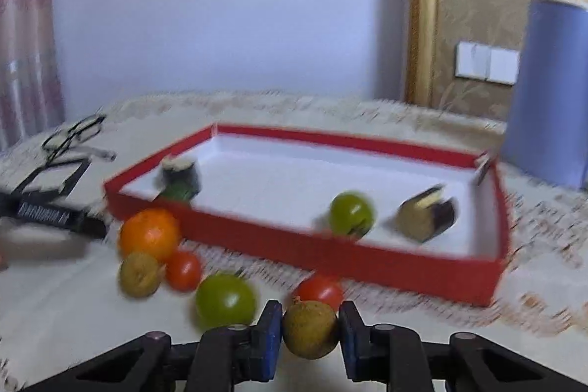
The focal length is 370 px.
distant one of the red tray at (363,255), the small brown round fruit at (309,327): red tray
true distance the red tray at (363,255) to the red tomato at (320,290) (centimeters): 3.6
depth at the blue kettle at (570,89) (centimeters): 32.4
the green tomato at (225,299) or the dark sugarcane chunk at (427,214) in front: green tomato
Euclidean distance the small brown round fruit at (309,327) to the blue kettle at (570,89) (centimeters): 40.7
